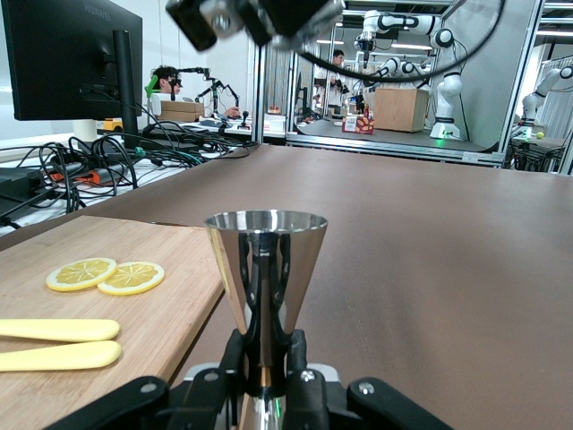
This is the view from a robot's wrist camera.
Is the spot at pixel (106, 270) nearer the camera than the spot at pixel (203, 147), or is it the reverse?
the spot at pixel (106, 270)
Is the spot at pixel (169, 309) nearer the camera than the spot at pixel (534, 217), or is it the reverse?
the spot at pixel (169, 309)
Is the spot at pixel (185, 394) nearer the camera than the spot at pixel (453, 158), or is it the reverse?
the spot at pixel (185, 394)
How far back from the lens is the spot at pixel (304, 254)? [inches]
around 4.8 inches
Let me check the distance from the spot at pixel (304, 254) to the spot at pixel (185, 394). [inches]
around 2.3 inches
